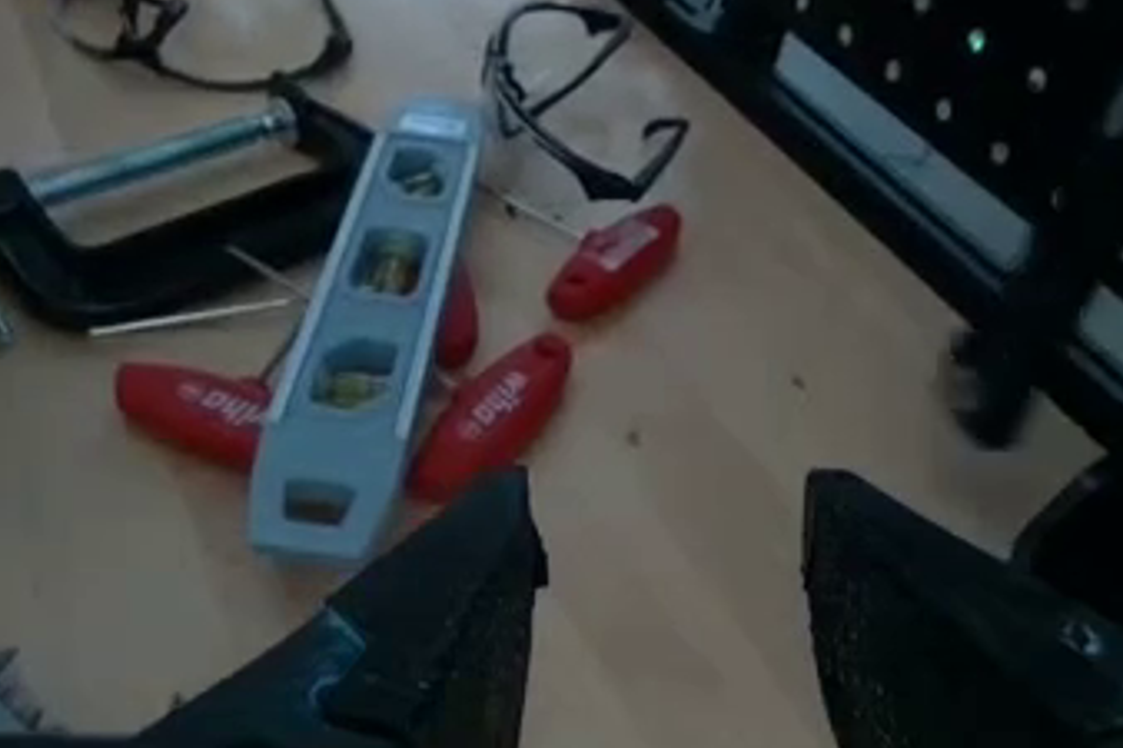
Given the silver level seen at x=360, y=337 and the black C-clamp seen at x=124, y=221, return the one closer to the camera.
the silver level

Verify: width of the silver level seen at x=360, y=337 > 0.7 inches? (yes/no)
yes

